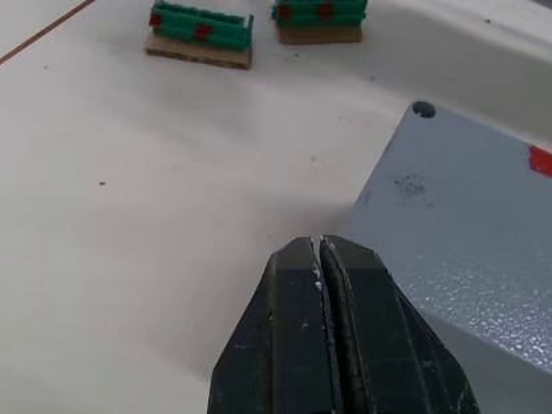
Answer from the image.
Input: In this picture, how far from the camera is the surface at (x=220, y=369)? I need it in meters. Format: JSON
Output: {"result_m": 0.066}
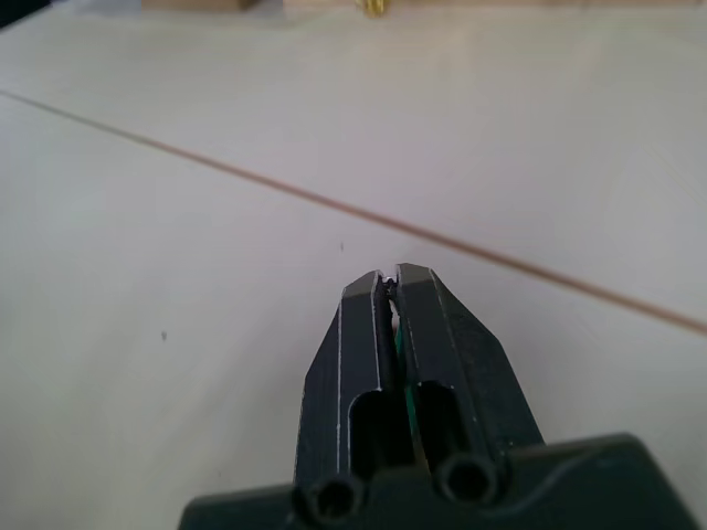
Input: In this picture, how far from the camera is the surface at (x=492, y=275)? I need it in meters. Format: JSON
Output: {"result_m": 0.133}
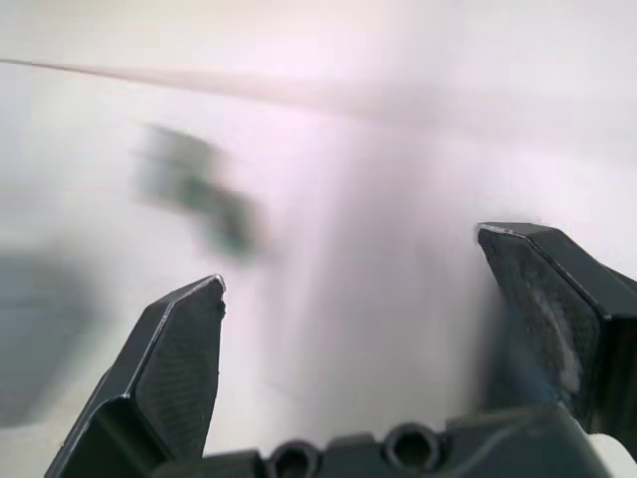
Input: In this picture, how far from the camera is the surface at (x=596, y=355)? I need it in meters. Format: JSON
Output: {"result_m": 0.061}
